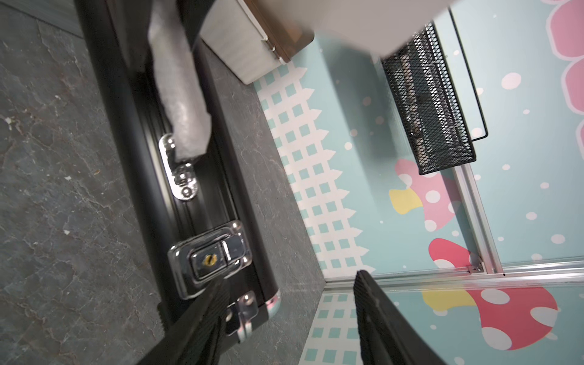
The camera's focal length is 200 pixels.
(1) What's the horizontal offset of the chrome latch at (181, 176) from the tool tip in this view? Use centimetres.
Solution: 5.8 cm to the left
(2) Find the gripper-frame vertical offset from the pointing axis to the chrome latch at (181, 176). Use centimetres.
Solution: 3.9 cm up
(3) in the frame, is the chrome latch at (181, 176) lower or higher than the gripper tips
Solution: higher
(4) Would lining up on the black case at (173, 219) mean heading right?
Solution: no
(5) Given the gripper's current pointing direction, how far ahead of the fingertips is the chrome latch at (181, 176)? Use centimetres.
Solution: 3.5 cm
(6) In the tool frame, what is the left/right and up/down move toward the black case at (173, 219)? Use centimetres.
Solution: 6.0 cm to the left, 2.2 cm up
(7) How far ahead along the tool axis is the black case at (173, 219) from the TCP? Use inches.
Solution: 0.9 in
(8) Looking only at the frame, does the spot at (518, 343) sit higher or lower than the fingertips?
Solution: lower
